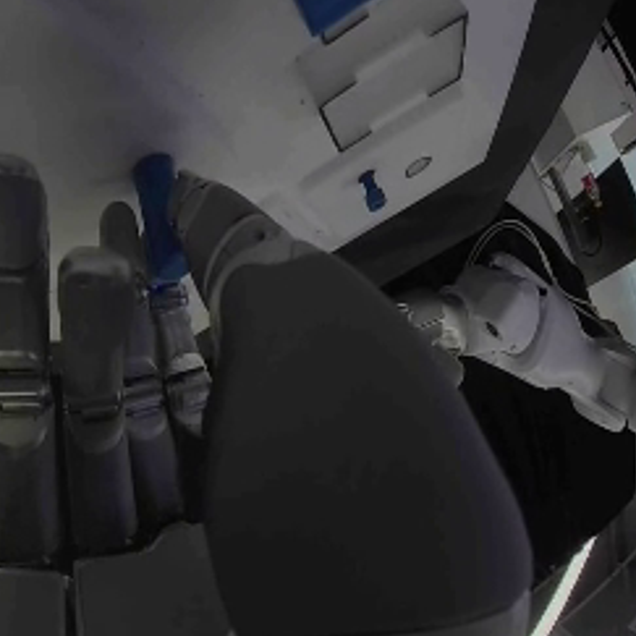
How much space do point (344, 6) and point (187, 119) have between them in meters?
0.066

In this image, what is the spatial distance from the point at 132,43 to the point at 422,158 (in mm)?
211

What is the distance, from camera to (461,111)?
0.209m

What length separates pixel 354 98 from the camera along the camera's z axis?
132 millimetres

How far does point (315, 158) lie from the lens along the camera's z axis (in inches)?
7.54

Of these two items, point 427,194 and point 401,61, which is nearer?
point 401,61

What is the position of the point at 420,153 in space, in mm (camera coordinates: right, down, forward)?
(74, -91, 236)

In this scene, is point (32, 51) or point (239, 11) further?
point (239, 11)

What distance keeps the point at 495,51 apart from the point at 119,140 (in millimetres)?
197

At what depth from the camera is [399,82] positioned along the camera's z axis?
137mm

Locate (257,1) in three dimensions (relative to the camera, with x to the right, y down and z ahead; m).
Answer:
(-0.016, -0.080, 0.093)

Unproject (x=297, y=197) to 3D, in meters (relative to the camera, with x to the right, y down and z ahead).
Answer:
(-0.013, -0.062, 0.222)

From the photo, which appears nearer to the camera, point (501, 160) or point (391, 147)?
point (391, 147)

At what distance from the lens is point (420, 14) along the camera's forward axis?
10.8cm

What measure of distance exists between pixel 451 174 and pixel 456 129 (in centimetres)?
9.2

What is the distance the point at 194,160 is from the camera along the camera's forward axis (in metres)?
0.136

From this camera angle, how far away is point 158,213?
0.115m

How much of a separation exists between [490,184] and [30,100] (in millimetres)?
470

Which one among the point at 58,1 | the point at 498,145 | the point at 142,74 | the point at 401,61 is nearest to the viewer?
the point at 58,1

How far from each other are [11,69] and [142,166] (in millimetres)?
59

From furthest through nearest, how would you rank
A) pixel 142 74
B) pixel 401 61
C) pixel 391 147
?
1. pixel 391 147
2. pixel 401 61
3. pixel 142 74

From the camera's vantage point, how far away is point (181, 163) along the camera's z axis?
13.2 centimetres

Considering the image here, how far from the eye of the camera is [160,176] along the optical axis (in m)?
0.117
